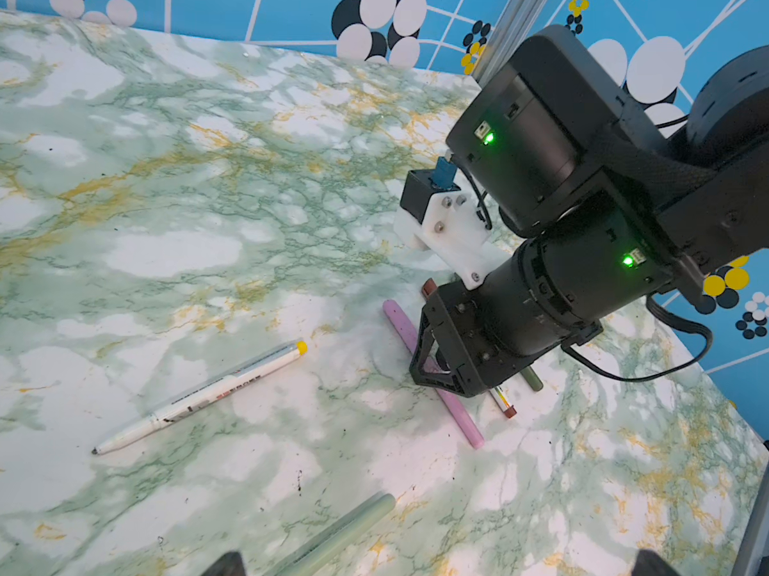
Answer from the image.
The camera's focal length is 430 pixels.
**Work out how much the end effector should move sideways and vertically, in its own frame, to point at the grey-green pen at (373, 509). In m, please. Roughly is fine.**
left by 0.04 and down by 0.13

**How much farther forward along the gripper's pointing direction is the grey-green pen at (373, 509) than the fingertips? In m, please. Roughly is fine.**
0.13

